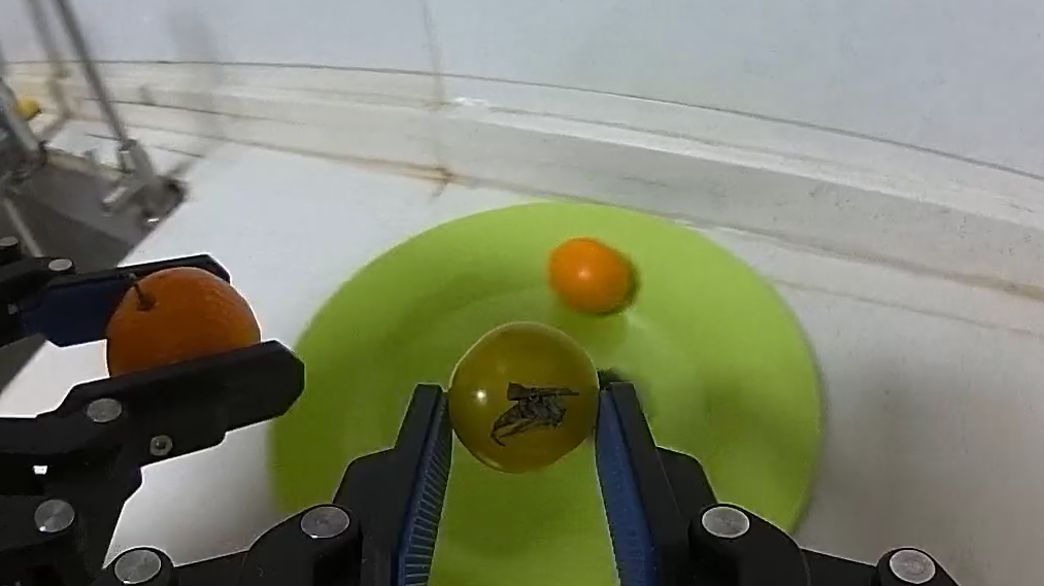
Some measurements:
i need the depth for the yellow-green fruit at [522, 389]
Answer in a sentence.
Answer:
By my estimate, the yellow-green fruit at [522, 389] is 10.9 cm from the camera.
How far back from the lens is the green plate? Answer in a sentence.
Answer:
Relative to the camera, the green plate sits at a depth of 24.9 cm.
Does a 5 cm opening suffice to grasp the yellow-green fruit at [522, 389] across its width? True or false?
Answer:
true
